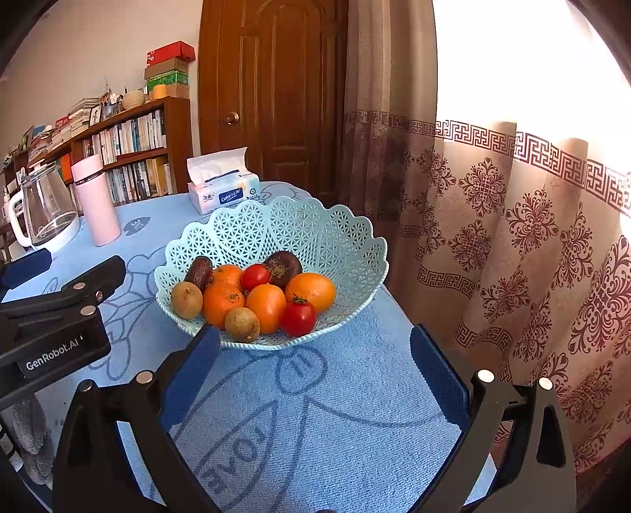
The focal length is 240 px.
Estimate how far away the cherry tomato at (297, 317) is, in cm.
18.2
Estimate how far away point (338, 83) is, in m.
1.01
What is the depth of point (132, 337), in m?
0.18
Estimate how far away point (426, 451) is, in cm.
10.6
